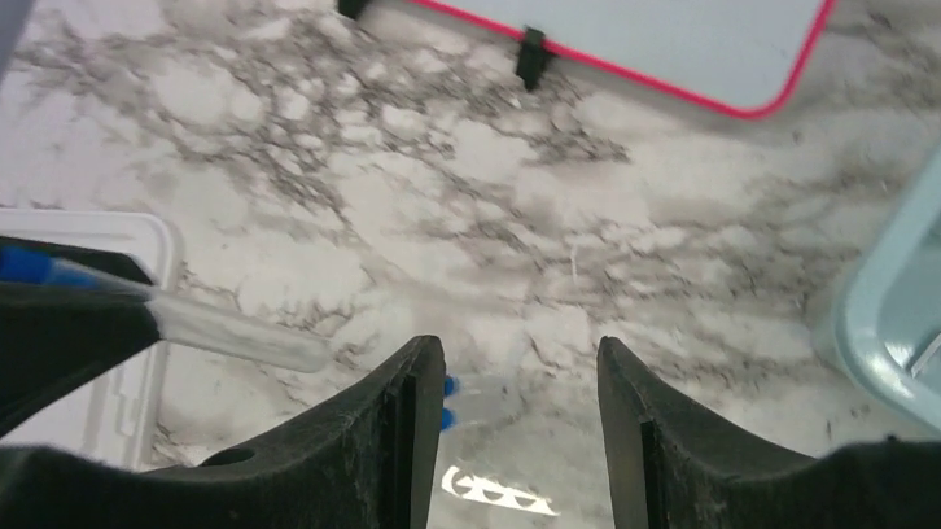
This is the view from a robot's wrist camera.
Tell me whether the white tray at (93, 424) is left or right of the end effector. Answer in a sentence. For the white tray at (93, 424), it's left.
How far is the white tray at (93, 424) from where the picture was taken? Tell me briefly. Estimated at 402 millimetres.
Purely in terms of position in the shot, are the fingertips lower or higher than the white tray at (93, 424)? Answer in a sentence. In the shot, the fingertips appear higher than the white tray at (93, 424).
